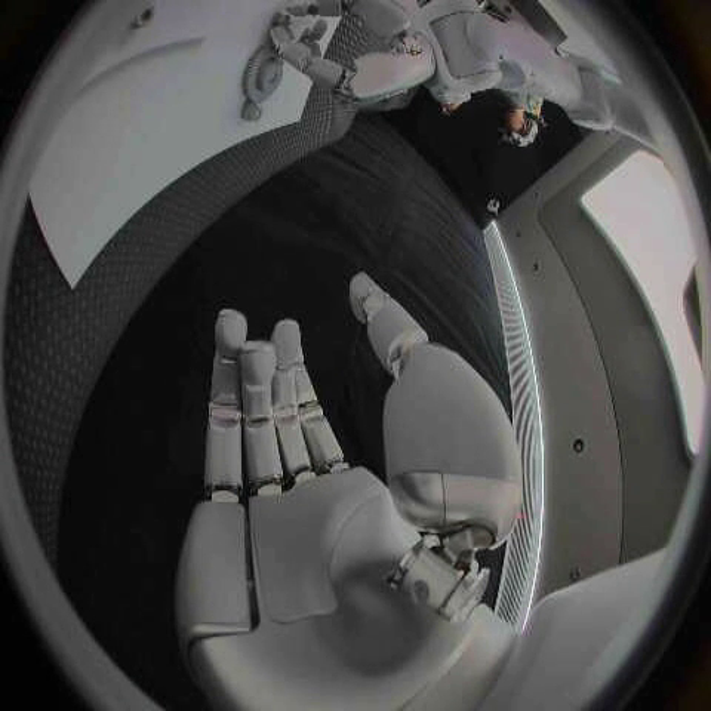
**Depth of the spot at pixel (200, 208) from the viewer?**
19.1 centimeters

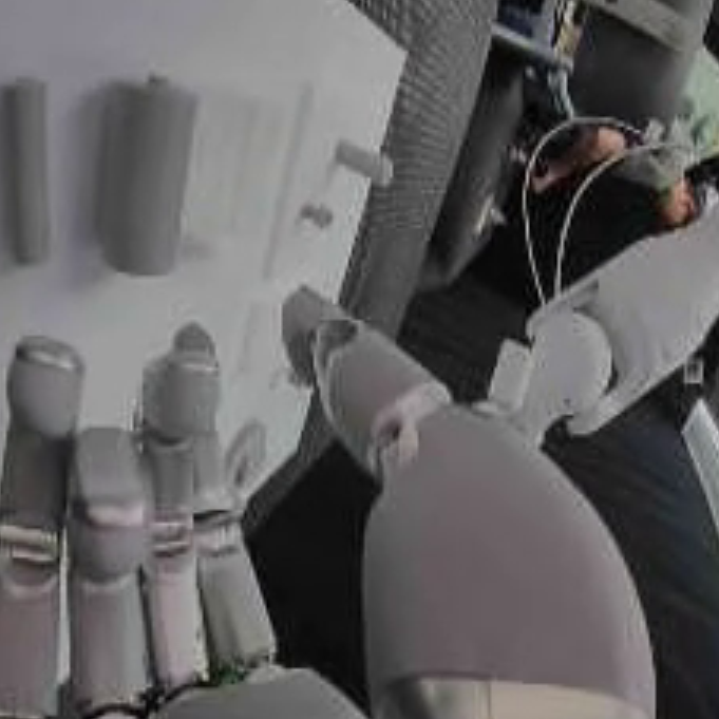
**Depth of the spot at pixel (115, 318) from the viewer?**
17.2 centimeters

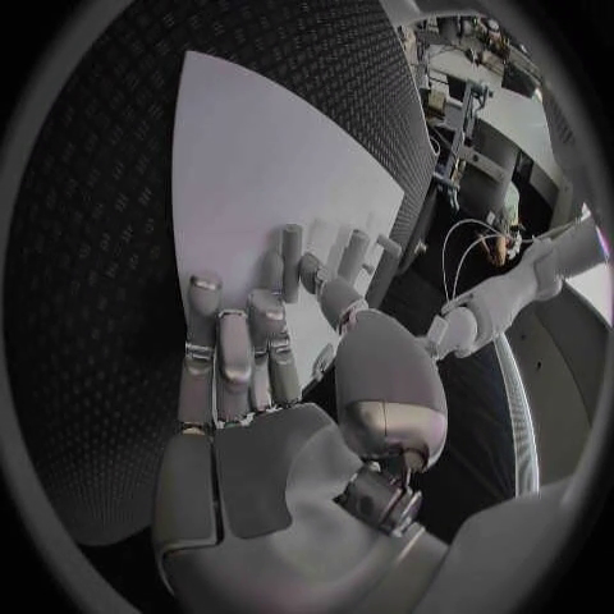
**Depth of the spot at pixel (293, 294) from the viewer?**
14.6 centimeters

